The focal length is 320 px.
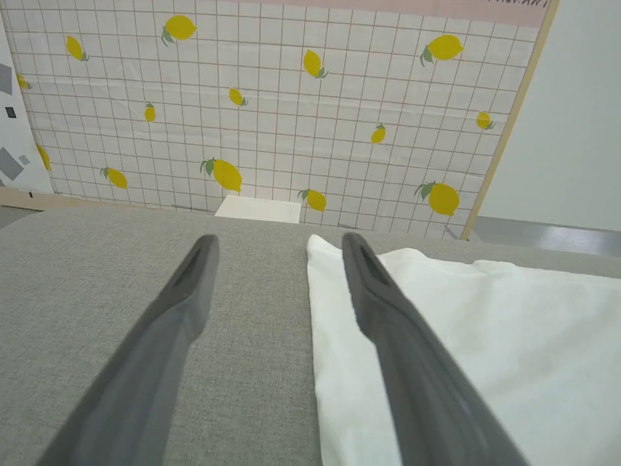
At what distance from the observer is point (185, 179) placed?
897 millimetres

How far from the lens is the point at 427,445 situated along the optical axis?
7.1 centimetres

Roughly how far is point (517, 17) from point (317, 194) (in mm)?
582

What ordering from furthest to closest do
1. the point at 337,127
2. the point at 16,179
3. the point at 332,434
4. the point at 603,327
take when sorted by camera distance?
1. the point at 16,179
2. the point at 337,127
3. the point at 603,327
4. the point at 332,434

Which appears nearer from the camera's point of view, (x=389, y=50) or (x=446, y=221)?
(x=389, y=50)

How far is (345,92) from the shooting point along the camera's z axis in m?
0.764

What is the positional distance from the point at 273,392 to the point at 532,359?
0.191 metres

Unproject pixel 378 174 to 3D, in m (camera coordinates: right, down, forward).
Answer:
(0.177, -0.157, 0.874)

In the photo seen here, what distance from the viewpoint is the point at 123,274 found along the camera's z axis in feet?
0.922

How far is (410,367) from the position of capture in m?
0.084

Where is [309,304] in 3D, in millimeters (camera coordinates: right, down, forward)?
(-2, 60, 275)

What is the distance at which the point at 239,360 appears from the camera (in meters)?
0.220

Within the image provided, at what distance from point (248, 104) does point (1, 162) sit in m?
0.843

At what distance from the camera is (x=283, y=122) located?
80.4cm

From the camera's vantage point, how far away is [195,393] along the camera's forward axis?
0.643ft

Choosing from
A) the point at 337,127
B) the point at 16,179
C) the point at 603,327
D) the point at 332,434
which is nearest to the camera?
the point at 332,434

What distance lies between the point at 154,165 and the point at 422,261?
814mm

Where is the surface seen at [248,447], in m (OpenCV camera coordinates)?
(-0.035, 0.119, 0.175)

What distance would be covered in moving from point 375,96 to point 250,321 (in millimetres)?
683

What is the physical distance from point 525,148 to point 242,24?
2.784 feet

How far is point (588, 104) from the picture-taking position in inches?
35.70

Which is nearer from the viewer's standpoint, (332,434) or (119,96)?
(332,434)

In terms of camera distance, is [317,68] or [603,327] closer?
[603,327]
